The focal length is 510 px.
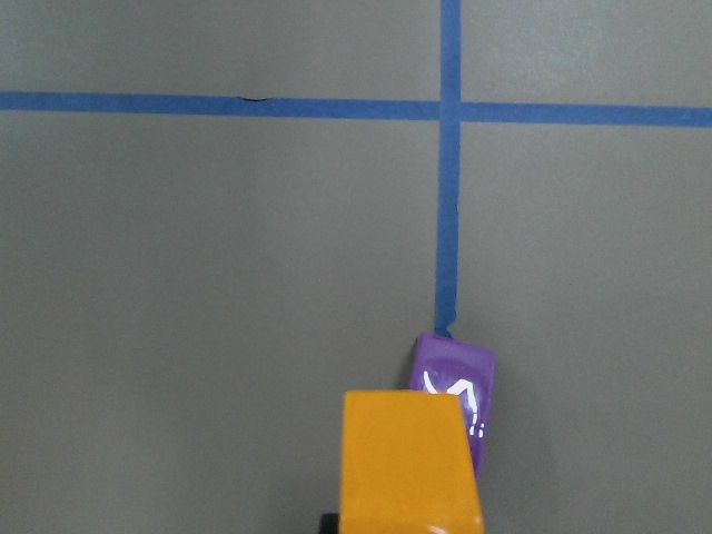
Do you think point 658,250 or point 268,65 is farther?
point 268,65

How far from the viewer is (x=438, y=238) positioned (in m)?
0.238

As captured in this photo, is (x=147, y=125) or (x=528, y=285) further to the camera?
(x=147, y=125)

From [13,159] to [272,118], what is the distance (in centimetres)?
13.1

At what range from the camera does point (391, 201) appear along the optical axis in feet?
0.795

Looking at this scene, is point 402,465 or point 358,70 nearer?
point 402,465

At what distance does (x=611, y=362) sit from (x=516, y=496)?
7.1cm

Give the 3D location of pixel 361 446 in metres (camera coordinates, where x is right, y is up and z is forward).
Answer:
(0.001, -0.051, 0.144)

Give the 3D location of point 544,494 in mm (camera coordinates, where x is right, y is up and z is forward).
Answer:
(79, -97, 217)

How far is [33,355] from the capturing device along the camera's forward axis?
23.8 cm

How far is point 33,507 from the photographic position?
0.226m

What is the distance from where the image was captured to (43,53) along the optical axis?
26.6 cm

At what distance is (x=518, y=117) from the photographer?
9.69 inches

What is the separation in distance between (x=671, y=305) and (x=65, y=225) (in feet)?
0.931

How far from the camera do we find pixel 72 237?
0.247 metres

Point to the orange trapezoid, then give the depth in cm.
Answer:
(411,461), 14.0 cm

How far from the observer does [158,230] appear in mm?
246

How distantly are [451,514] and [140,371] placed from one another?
162 mm
